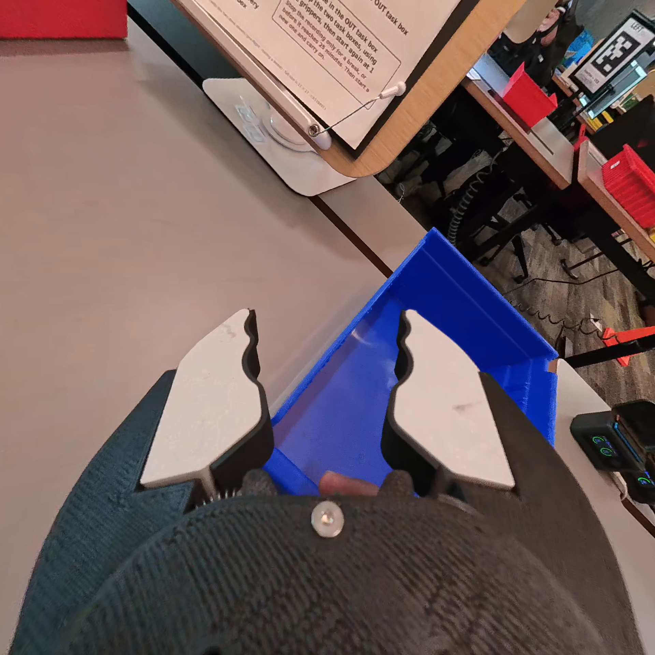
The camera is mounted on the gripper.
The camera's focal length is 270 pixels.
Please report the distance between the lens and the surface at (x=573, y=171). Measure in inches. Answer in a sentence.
The range from the camera to the surface at (x=573, y=171) is 51 inches.
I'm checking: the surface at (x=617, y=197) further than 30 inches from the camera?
yes
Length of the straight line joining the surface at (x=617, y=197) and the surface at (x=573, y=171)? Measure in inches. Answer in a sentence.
The surface at (x=617, y=197) and the surface at (x=573, y=171) sit about 10 inches from each other.
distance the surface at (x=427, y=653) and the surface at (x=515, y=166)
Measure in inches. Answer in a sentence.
distance from the surface at (x=427, y=653) to the surface at (x=515, y=166) is roughly 66 inches
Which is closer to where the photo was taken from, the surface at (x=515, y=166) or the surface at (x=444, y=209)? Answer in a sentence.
Of the two, the surface at (x=515, y=166) and the surface at (x=444, y=209), the one nearest the camera is the surface at (x=515, y=166).
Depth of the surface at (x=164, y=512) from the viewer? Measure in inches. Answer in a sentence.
The surface at (x=164, y=512) lies at roughly 2 inches from the camera.
